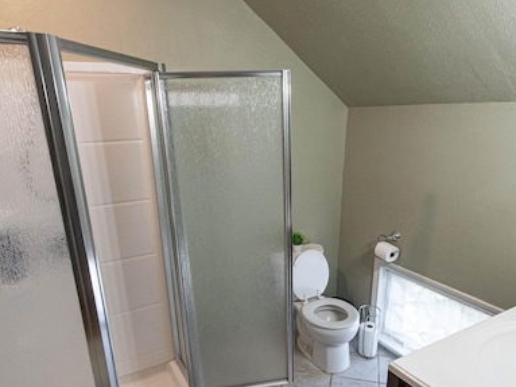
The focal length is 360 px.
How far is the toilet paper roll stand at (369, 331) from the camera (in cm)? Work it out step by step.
Edges: (369, 304), (367, 358)
Real size ≈ 39.4 cm
Size in pixels = sqrt((369 - 367)^2 + (358 - 304)^2) = 54 px
Distance from the camera = focal length * real size / size in pixels = 360 * 39.4 / 54 = 262.7 cm
